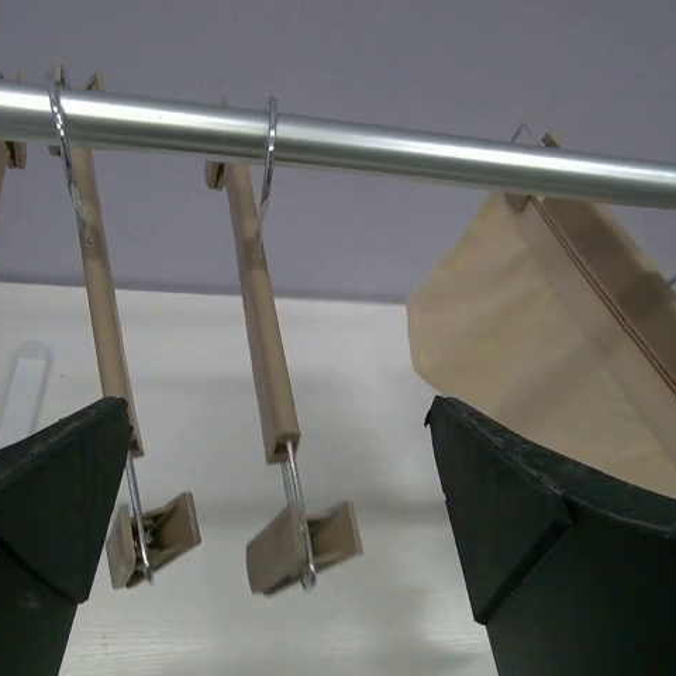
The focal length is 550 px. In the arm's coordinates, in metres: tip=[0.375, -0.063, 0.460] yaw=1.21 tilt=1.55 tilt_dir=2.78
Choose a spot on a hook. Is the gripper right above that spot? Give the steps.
Hook: at (58, 111)
Spot straight below the gripper: (210, 658)
Gap right in the picture ≈ -0.079 m
Gap up in the picture ≈ 0.093 m
Picture right, in the arm's axes = (cos(yaw), sin(yaw)) = (cos(1.21), sin(1.21)) = (0.353, 0.936)
Picture up, in the arm's axes = (-sin(yaw), cos(yaw)) = (-0.936, 0.353)
Move = gap right × picture right + gap up × picture up = -0.079 × (0.353, 0.936) + 0.093 × (-0.936, 0.353) = (-0.115, -0.041) m
Goal = tip + move = (0.375, -0.063) + (-0.115, -0.041) = (0.260, -0.104) m
Distance to move = √((-0.115)² + (-0.041)²) = 0.122 m
Lined up (within 0.02 m)? 0.122 ≥ 0.02, so no
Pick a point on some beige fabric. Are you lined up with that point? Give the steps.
Beige fabric: at (545, 323)
Spot straight below the gripper: (210, 658)
Gap right in the picture ≈ 0.215 m
Gap up in the picture ≈ 0.179 m
Picture right, in the arm's axes = (cos(yaw), sin(yaw)) = (cos(1.21), sin(1.21)) = (0.353, 0.936)
Picture up, in the arm's axes = (-sin(yaw), cos(yaw)) = (-0.936, 0.353)
Move = gap right × picture right + gap up × picture up = 0.215 × (0.353, 0.936) + 0.179 × (-0.936, 0.353) = (-0.092, 0.264) m
Goal = tip + move = (0.375, -0.063) + (-0.092, 0.264) = (0.283, 0.201) m
Distance to move = √((-0.092)² + 0.264²) = 0.280 m
Lined up (within 0.02 m)? 0.280 ≥ 0.02, so no
